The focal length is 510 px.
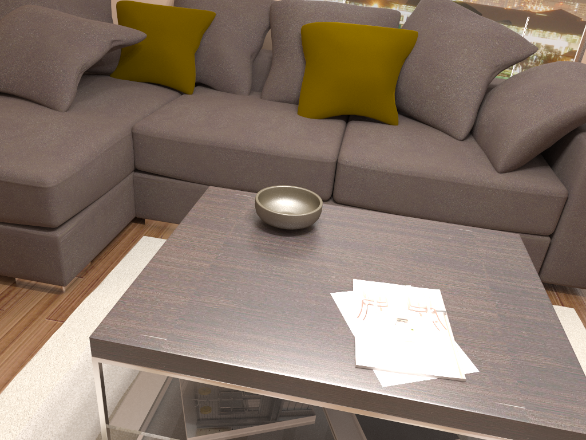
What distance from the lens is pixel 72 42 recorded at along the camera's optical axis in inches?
96.8

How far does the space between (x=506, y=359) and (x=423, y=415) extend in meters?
0.27

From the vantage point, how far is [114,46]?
261 cm

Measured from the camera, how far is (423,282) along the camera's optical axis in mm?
1432

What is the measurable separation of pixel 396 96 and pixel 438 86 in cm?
30

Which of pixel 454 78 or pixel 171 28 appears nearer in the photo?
pixel 454 78

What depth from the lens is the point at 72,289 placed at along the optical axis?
2157 millimetres

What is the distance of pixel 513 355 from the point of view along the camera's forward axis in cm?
120

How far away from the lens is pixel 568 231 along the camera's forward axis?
7.48 feet

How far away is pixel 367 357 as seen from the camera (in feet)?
3.73

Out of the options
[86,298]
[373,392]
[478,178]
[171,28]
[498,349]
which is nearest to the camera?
[373,392]

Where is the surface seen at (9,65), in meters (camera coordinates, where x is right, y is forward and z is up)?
(-1.37, 2.45, 0.75)

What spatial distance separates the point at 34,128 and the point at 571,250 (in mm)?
2443

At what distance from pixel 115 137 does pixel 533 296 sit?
1.82 meters

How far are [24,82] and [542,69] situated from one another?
2505 millimetres

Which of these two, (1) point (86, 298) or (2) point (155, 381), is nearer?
(2) point (155, 381)

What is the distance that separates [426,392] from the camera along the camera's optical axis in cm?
107

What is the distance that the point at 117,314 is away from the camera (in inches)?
47.2

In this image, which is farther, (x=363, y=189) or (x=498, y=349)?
(x=363, y=189)

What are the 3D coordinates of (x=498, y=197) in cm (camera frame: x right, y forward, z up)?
(91, 225, 10)

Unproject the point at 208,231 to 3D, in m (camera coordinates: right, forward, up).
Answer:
(-0.26, 1.58, -0.04)

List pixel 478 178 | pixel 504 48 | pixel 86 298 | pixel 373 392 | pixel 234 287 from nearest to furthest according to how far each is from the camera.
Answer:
pixel 373 392 → pixel 234 287 → pixel 86 298 → pixel 478 178 → pixel 504 48

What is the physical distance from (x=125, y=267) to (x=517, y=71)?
2790 millimetres
